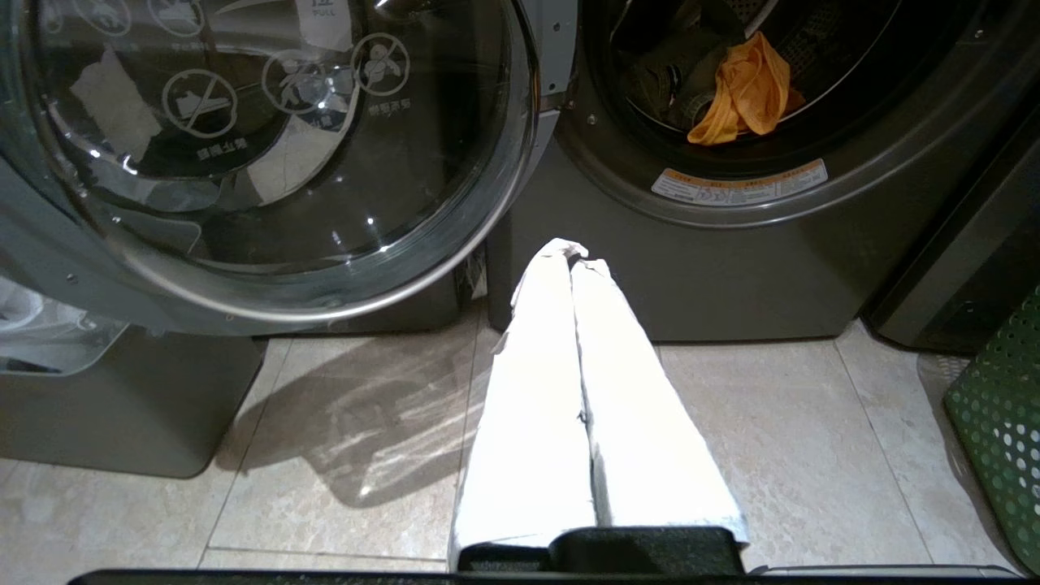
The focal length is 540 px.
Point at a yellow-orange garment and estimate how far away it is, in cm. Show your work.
Position in the image: (752, 75)
Opposite edges: (717, 83), (783, 114)
Apparent span = sqrt((783 - 717)^2 + (114 - 83)^2) = 73 px
Actual span: about 10.4 cm
Depth = focal length * actual span / apparent span = 540 * 10.4 / 73 = 76.9 cm
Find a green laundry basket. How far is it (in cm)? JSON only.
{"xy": [994, 392], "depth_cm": 77.3}
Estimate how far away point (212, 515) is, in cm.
77.6
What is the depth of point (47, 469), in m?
0.82
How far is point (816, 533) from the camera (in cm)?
75.9
